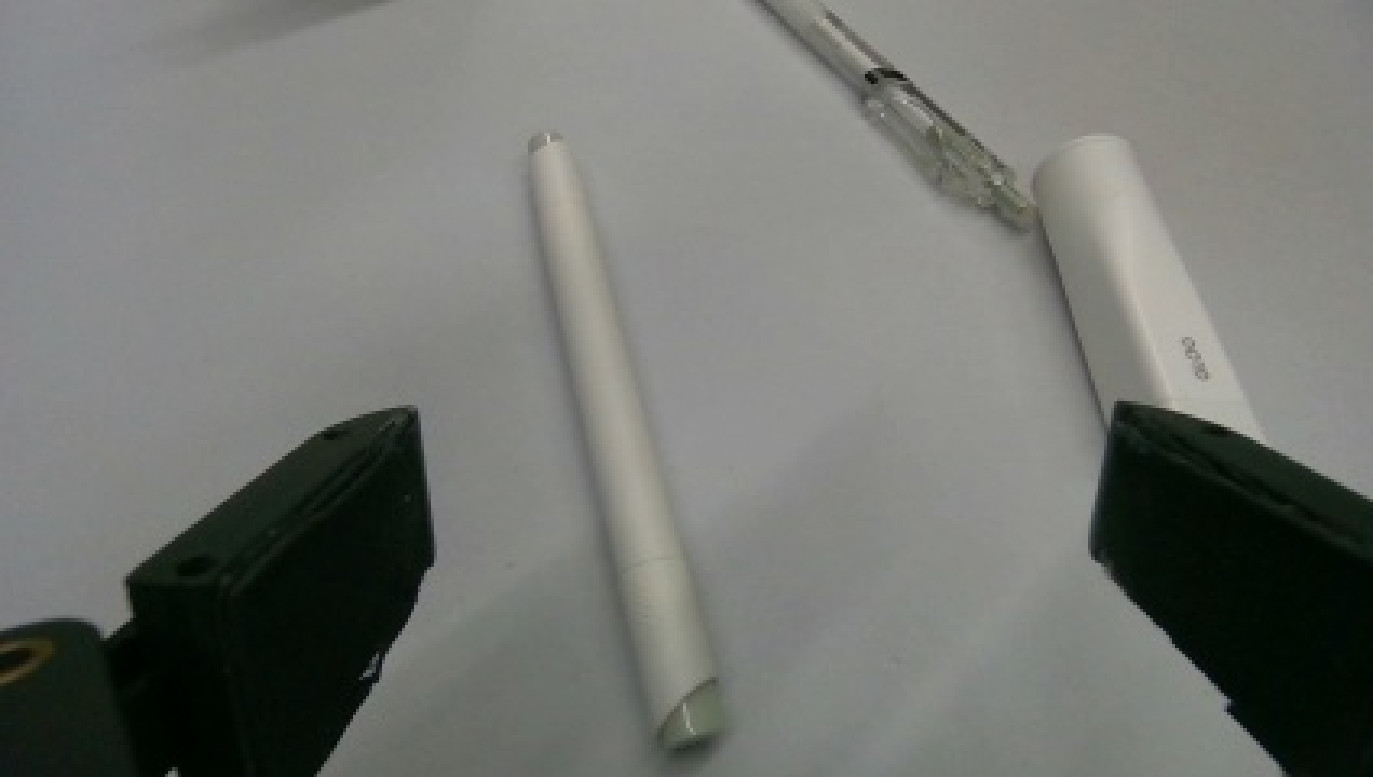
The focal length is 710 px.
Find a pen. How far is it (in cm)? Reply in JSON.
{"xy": [616, 428], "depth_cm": 14.5}
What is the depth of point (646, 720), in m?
0.119
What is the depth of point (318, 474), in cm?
7.2
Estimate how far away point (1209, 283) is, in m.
0.184
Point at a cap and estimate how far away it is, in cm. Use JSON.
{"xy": [1134, 276], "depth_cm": 15.5}
